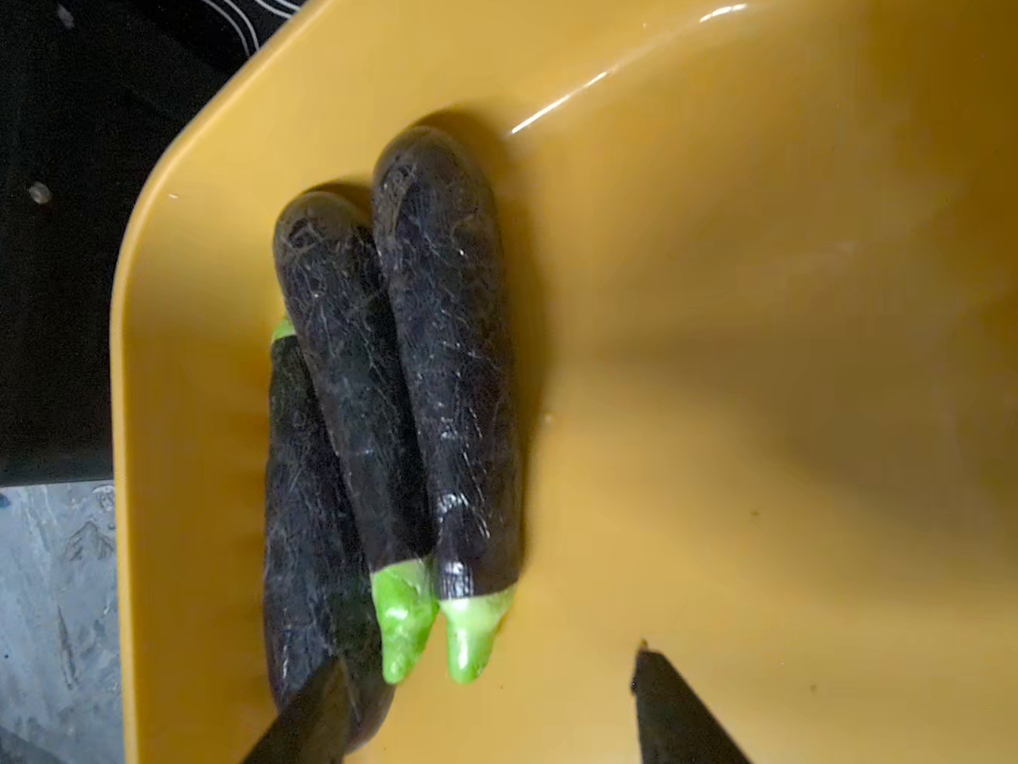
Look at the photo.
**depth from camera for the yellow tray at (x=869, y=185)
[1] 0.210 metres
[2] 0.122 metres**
2

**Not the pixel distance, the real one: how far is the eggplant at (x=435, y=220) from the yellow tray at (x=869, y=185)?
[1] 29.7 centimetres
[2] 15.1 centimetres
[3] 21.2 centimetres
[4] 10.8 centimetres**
4

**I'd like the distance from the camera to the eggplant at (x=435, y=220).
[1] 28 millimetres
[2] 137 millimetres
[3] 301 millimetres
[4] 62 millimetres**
2

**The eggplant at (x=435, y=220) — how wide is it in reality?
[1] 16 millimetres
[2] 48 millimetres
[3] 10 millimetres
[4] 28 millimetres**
4

